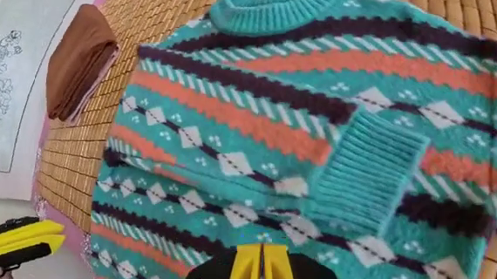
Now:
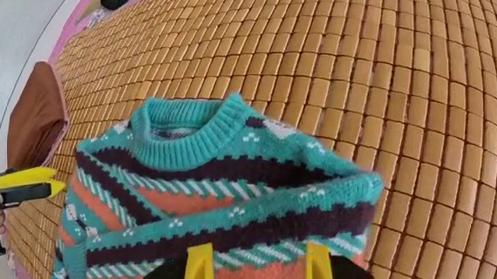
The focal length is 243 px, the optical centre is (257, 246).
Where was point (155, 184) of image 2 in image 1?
[242, 52]
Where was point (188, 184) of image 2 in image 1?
[285, 46]
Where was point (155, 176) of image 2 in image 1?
[244, 44]
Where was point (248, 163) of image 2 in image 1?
[350, 22]
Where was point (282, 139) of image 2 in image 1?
[383, 1]
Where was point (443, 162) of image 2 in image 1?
out of view
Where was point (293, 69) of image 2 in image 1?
out of view
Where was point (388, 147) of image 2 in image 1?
[469, 22]
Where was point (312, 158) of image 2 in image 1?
[413, 15]
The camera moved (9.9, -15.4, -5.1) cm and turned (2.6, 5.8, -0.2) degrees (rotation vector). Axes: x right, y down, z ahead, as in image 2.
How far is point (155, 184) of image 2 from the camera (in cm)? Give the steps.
In image 1: (242, 52)
Lens distortion: too large to triangulate
Estimated depth ≈ 31.9 cm
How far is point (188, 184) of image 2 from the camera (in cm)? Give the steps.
In image 1: (285, 46)
Lens distortion: too large to triangulate
Estimated depth ≈ 30.2 cm
